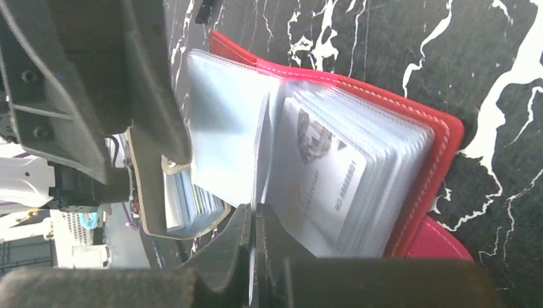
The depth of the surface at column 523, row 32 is 0.113m.
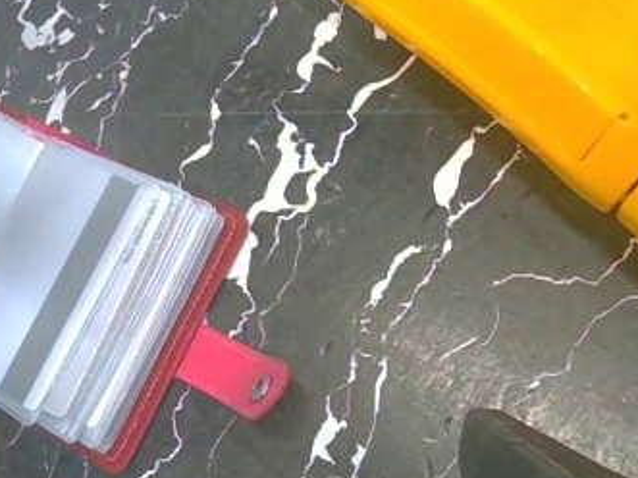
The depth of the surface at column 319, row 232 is 0.302m.
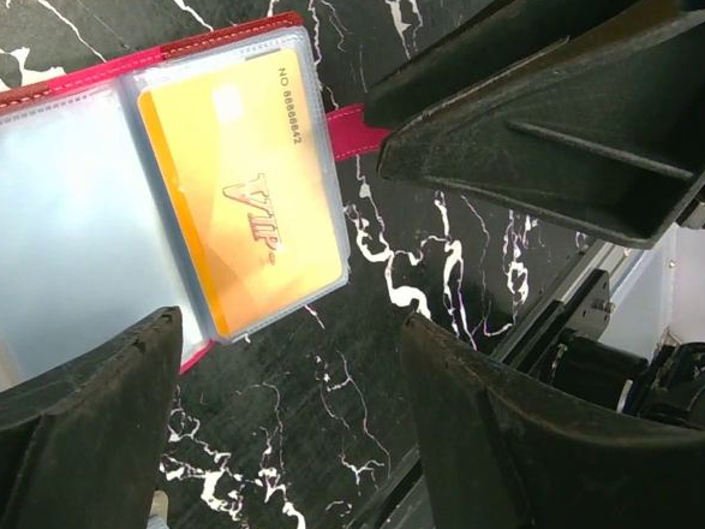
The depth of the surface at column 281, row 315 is 0.191m.
